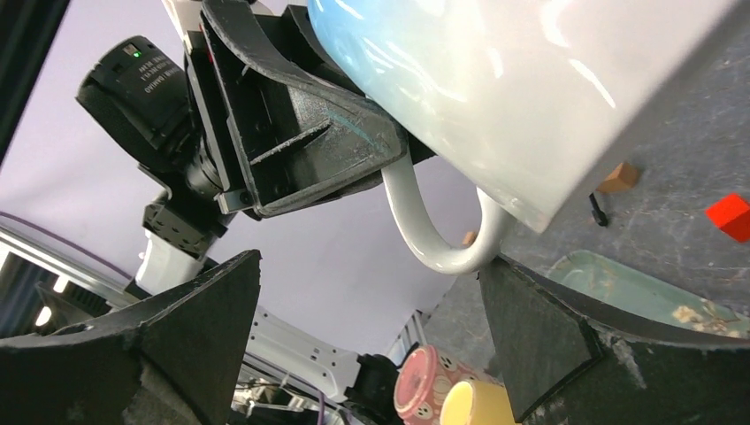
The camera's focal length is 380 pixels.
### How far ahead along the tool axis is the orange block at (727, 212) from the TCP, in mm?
113 millimetres

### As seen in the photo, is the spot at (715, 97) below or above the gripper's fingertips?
above

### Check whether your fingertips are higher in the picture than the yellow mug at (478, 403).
yes

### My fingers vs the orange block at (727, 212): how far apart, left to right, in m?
0.289 metres right

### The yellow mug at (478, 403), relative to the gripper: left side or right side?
right

